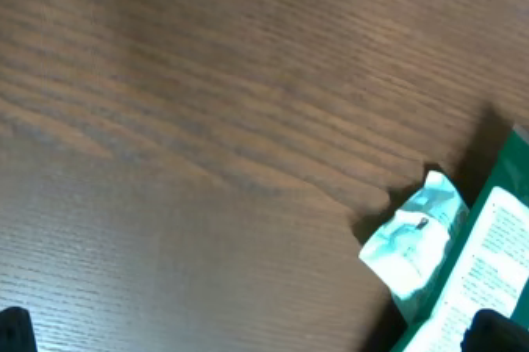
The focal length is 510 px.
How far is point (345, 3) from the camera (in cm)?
34.1
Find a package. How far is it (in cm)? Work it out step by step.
Pixel: (406, 247)
Opposite edges: (387, 283), (447, 178)
Apparent span = √((447 - 387)² + (283 - 178)²) = 121 px
Physical span ≈ 8.1 cm
Depth = focal length · physical span / apparent span = 510 · 8.1 / 121 = 34.1 cm
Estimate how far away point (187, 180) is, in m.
0.315
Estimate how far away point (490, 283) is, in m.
0.315
